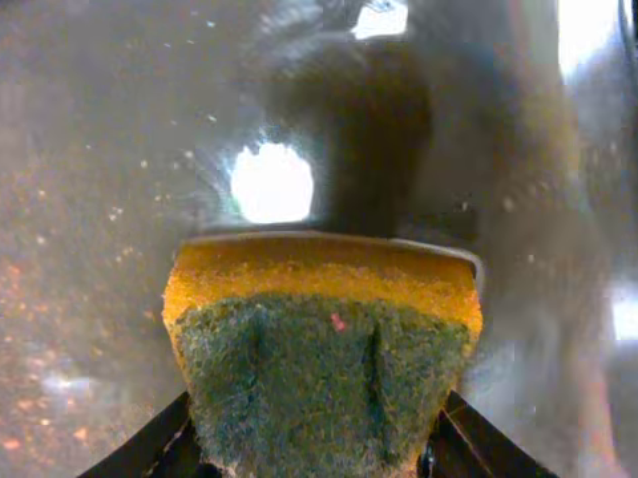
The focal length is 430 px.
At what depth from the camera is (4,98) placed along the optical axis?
8.1 centimetres

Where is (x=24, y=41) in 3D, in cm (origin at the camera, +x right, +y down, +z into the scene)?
(-5.4, -3.6, 7.8)

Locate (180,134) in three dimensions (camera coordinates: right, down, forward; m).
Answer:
(-0.026, -0.020, 0.081)

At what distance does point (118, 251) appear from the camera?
0.089 metres

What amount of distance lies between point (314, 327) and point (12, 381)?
0.261 feet

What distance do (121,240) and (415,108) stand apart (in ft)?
0.208

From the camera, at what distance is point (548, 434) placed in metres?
0.097

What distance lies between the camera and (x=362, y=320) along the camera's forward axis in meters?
0.068

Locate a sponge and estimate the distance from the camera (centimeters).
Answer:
[323, 347], 6.9 centimeters

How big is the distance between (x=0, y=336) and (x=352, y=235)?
0.082 m

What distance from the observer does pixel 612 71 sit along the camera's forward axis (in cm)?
7.2

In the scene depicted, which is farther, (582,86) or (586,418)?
(586,418)

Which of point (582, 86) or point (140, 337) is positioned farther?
point (140, 337)

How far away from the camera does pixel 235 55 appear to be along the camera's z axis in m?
0.076

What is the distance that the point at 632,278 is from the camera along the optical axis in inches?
3.26

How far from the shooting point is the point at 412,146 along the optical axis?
0.079 metres

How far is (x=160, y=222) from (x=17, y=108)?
3.4 cm
